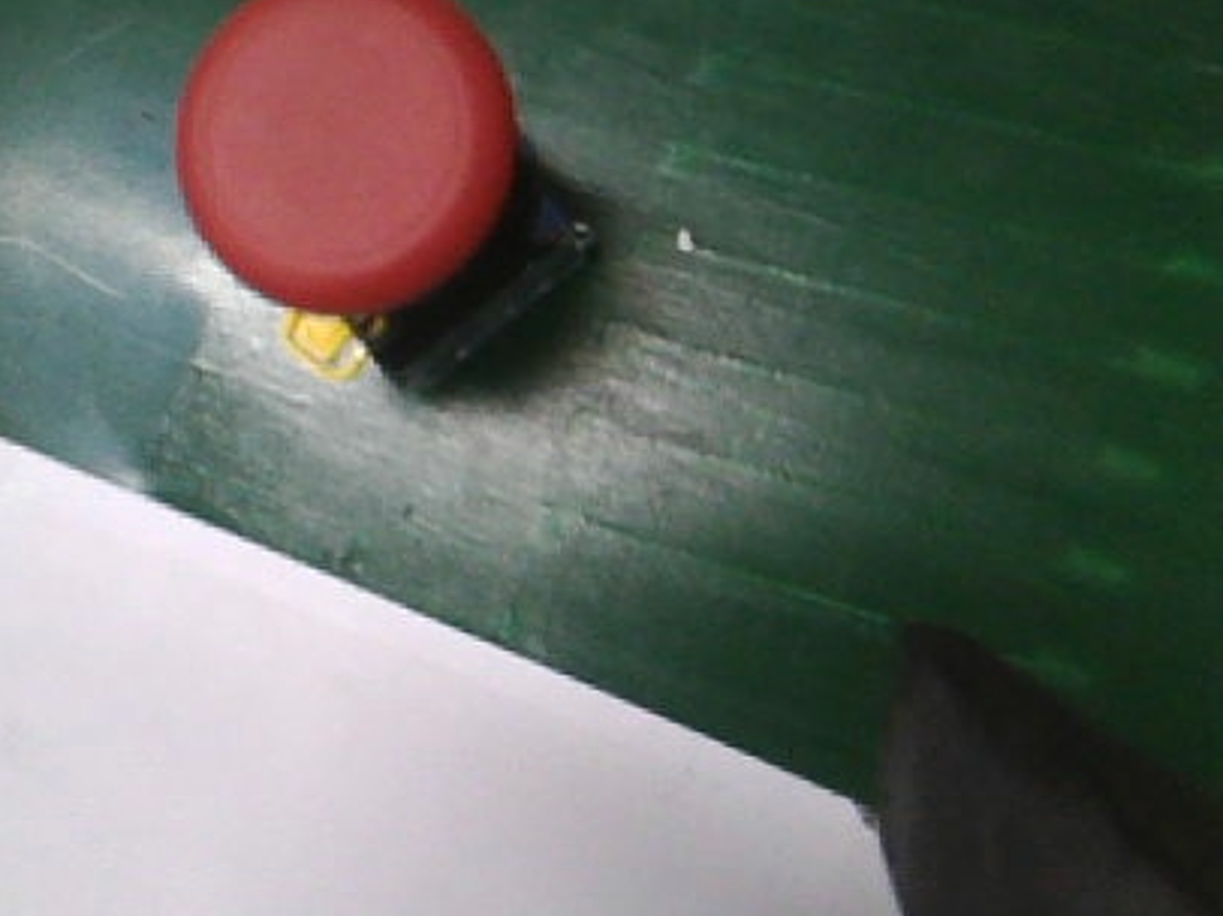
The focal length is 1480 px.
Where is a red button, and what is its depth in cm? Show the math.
Pixel: (350, 137)
Edge pixels: (226, 262), (469, 20)
Span in pixels = sqrt((469 - 226)^2 + (262 - 20)^2) = 343 px
Actual span: about 3.9 cm
Depth = focal length * actual span / span in pixels = 1480 * 3.9 / 343 = 16.8 cm
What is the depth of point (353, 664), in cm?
29.9
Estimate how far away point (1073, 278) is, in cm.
21.4
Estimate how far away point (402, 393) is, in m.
0.231
